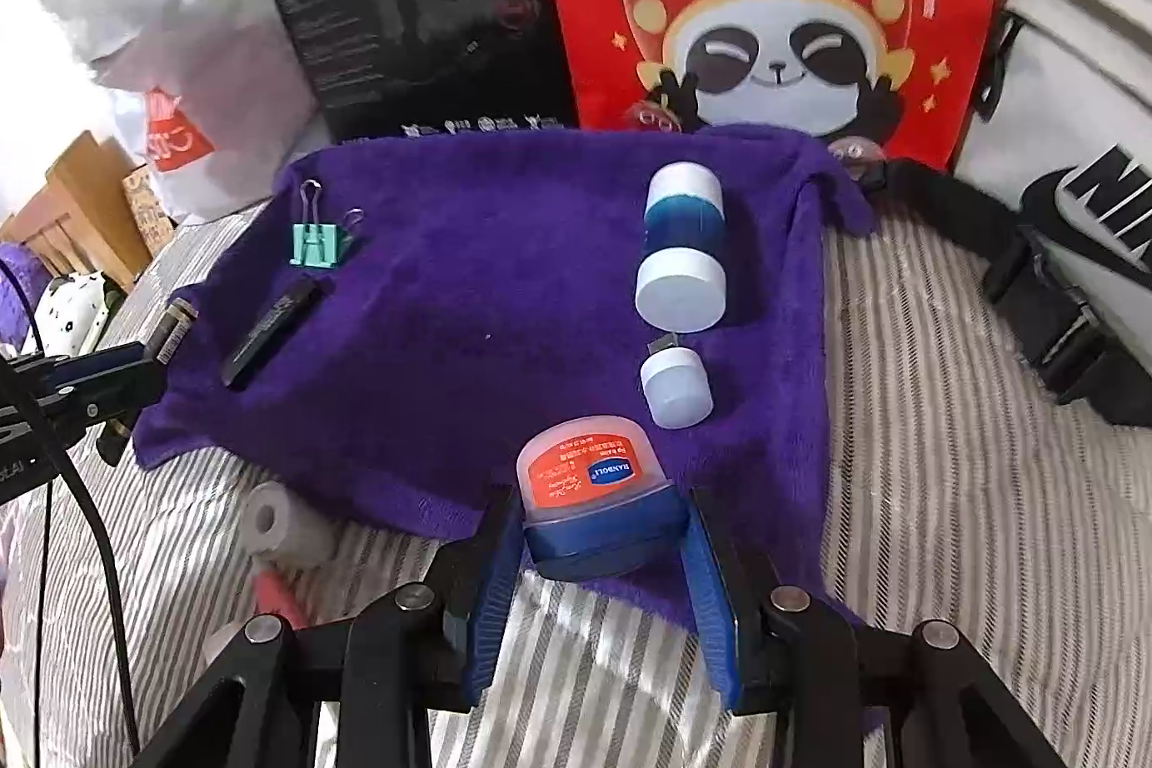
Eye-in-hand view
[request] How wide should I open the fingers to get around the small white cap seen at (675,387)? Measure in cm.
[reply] 2 cm.
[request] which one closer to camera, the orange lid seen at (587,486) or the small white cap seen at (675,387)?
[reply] The orange lid.
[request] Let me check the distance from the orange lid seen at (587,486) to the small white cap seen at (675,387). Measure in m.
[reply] 0.07 m.
